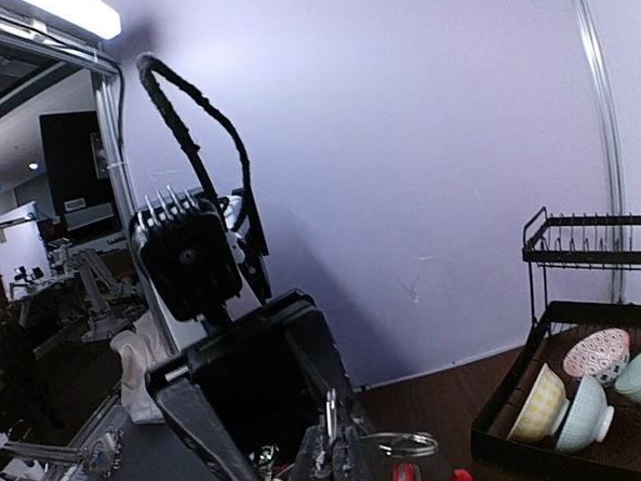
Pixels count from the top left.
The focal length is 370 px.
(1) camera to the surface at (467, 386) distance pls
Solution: Estimated at 23.0in.
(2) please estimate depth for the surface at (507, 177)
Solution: Its depth is about 25.6in.
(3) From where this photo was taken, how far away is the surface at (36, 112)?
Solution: Around 118.4in.
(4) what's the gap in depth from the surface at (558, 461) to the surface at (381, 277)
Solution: Roughly 15.6in.
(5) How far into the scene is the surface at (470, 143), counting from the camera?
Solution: I'd say 25.1in.
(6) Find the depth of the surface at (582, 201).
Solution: Somewhere near 25.7in.
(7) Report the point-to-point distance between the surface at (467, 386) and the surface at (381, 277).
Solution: I get 10.4in.
